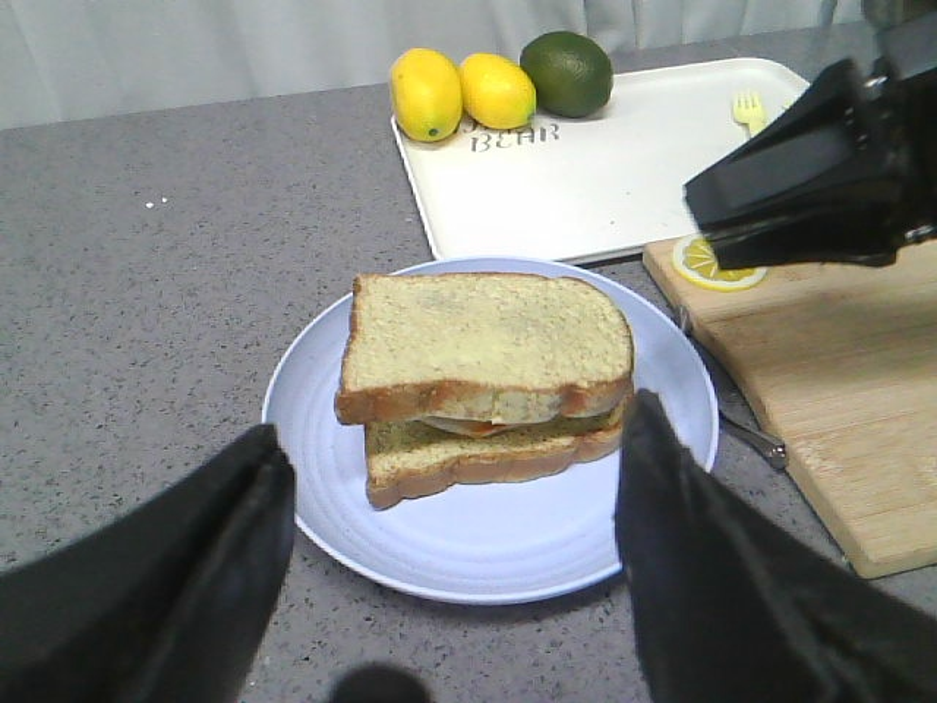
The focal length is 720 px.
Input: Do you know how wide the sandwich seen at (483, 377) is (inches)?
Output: 5.4 in
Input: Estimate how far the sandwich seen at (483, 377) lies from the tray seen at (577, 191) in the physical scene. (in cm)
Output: 27.3 cm
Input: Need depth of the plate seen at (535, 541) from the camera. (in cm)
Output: 33.3 cm
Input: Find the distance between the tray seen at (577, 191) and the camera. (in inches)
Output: 22.1 in
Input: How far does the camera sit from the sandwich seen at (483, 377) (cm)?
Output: 33.1 cm
